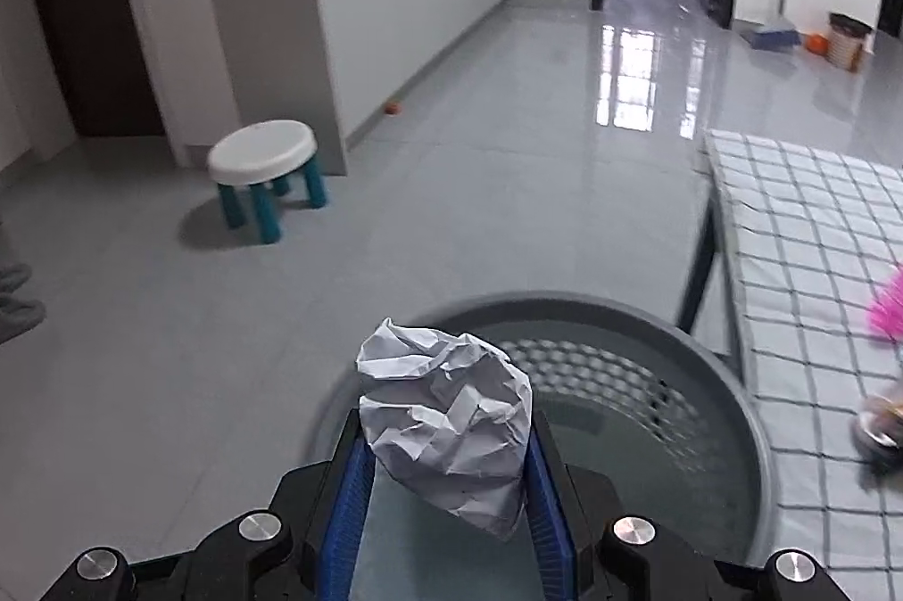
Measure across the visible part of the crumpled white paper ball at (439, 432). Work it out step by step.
Actual size: about 3.4 cm
Edge pixels: (412, 489), (485, 342)
Apparent size = sqrt((485 - 412)^2 + (489 - 342)^2) = 164 px
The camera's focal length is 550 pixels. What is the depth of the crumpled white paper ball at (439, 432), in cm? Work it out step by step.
Depth = focal length * actual size / apparent size = 550 * 3.4 / 164 = 11.4 cm
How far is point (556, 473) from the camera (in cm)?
9.4
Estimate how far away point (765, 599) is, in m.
0.061
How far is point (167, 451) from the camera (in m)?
0.810
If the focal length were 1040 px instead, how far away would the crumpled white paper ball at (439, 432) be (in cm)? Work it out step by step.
Depth = focal length * actual size / apparent size = 1040 * 3.4 / 164 = 21.6 cm
